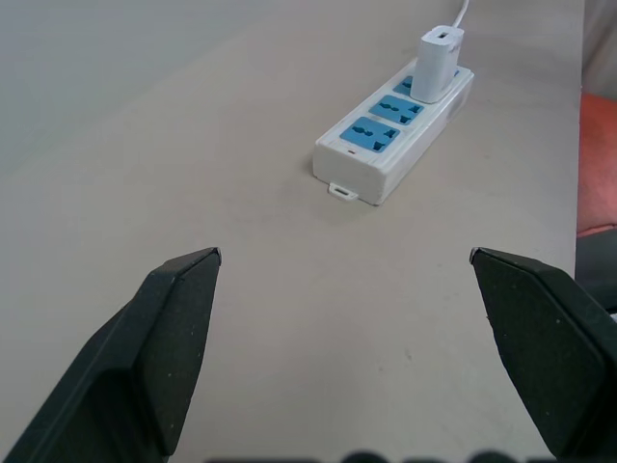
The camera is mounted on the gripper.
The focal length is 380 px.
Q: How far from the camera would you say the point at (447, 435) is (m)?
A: The depth is 0.167m.
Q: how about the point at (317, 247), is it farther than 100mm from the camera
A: yes
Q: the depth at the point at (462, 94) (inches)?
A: 12.7in.
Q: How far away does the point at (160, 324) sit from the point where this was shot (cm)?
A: Depth: 6.6cm.
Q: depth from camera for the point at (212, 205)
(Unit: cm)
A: About 27.0cm.
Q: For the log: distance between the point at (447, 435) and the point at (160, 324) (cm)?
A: About 15.2cm apart.
